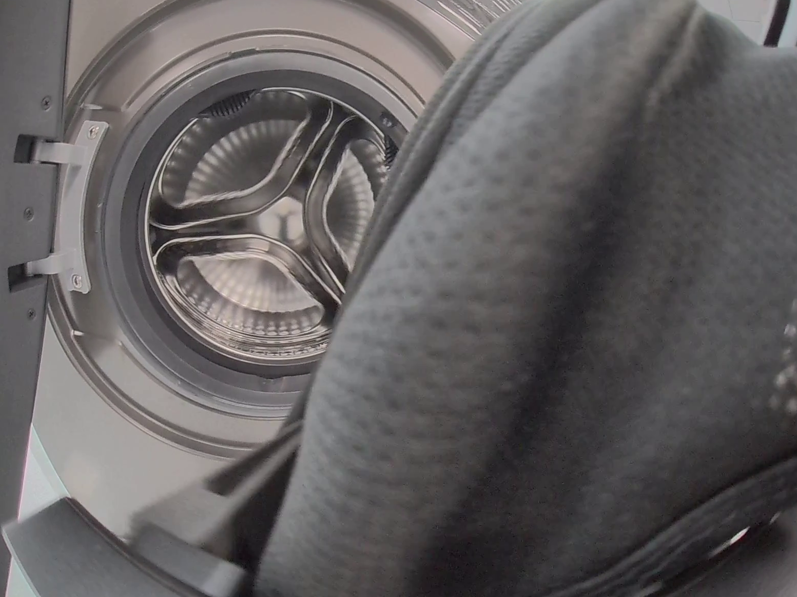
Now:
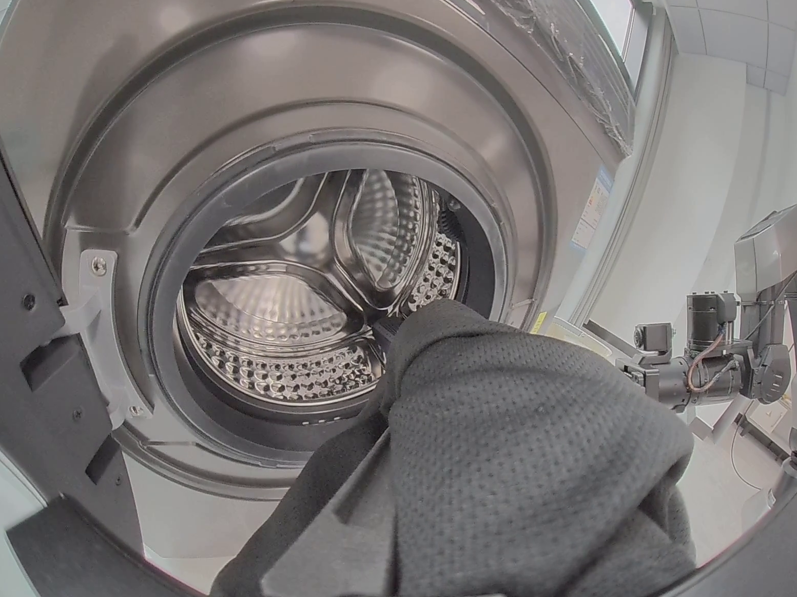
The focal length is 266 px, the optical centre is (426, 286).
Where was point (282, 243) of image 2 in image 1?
[261, 222]
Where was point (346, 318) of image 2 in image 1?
[323, 310]
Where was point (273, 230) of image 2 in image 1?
[252, 205]
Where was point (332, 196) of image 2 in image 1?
[307, 179]
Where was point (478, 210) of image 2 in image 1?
[404, 117]
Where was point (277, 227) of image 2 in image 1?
[256, 204]
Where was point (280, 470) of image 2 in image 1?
[204, 408]
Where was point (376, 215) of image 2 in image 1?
[352, 204]
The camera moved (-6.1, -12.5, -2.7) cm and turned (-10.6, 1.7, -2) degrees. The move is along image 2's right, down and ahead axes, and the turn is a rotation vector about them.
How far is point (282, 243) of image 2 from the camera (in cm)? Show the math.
In image 1: (261, 222)
Lens distortion: too large to triangulate
Estimated depth: about 39.9 cm
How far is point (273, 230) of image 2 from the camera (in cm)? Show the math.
In image 1: (252, 205)
Lens distortion: too large to triangulate
Estimated depth: about 38.1 cm
